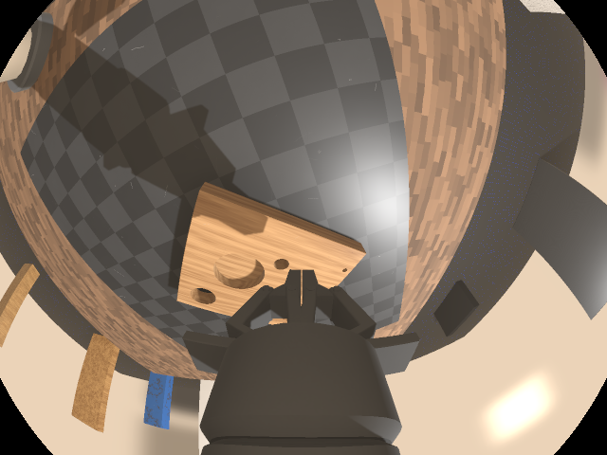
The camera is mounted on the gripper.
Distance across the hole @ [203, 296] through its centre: 0.030 meters
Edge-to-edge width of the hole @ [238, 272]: 0.050 meters
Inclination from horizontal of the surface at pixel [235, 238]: 0 deg
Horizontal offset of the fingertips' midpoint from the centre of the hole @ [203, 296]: 0.123 meters
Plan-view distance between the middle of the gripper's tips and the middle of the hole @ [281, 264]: 0.026 meters
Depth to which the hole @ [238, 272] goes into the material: 0.011 meters
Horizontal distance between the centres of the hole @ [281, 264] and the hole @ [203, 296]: 0.101 meters
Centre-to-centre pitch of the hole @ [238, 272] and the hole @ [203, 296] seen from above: 0.061 meters
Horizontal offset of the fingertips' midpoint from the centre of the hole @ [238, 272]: 0.062 meters
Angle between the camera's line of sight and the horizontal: 54 deg
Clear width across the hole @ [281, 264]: 0.014 meters
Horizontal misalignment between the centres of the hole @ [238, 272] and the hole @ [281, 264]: 0.042 meters
